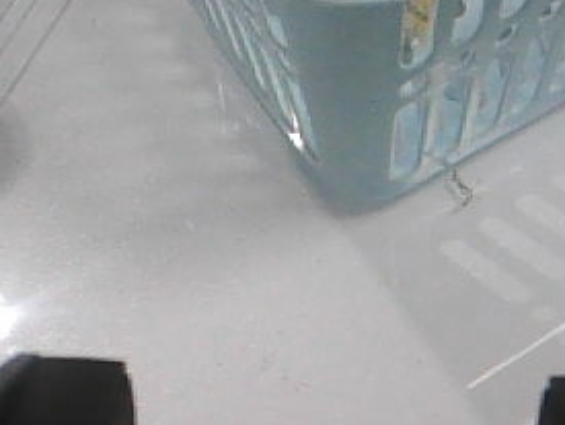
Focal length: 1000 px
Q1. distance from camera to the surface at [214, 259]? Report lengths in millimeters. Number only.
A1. 415

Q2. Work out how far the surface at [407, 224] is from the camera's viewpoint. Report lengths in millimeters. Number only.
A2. 413

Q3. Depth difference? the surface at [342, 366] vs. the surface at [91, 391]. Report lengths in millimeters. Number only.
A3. 277

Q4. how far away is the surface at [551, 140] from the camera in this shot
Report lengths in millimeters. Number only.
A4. 425

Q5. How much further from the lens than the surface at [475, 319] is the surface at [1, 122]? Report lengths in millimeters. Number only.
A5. 72

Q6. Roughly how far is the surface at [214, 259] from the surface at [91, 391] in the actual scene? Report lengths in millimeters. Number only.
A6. 306

